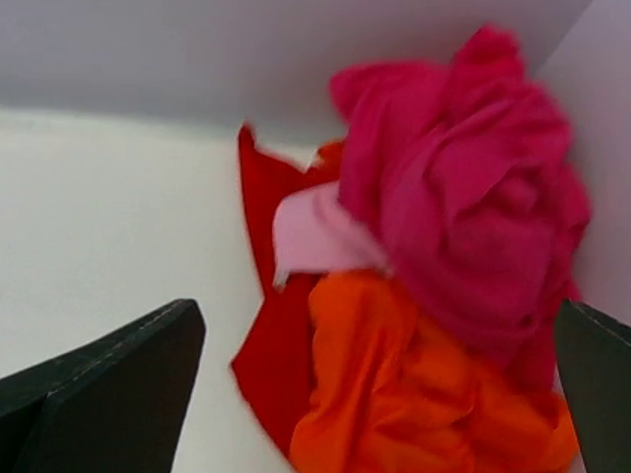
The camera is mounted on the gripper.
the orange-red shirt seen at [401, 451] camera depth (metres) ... 0.445
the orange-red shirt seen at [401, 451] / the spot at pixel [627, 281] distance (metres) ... 0.216
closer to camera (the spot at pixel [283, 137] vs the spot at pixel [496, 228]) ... spot at pixel [496, 228]
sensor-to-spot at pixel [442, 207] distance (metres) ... 0.405
